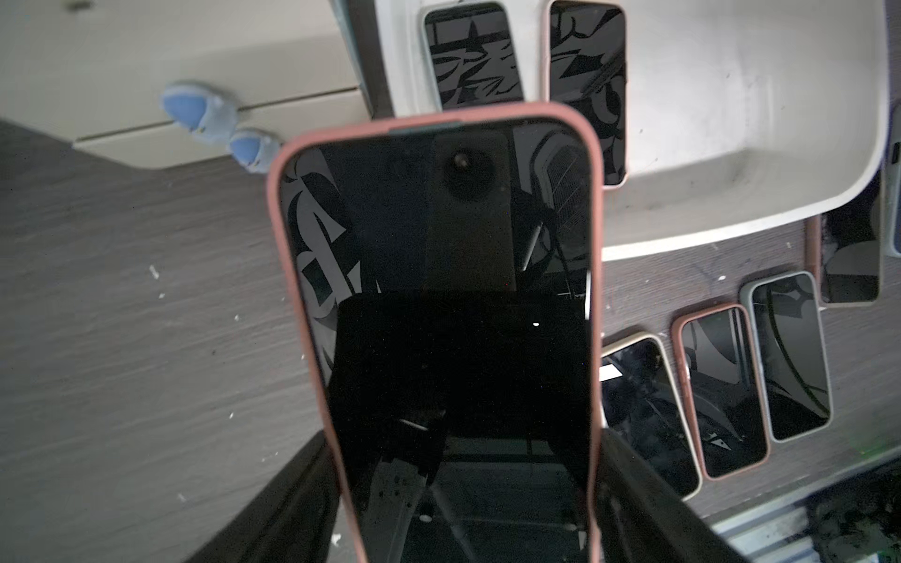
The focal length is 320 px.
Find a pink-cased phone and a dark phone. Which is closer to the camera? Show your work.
Pink-cased phone: pixel (690, 317), depth ~ 29.0 cm
Dark phone: pixel (467, 30), depth ~ 24.5 cm
Compare the depths: 24.5 < 29.0
Closer to the camera: dark phone
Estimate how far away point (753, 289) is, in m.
0.300
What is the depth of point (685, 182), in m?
0.290
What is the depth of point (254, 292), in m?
0.250
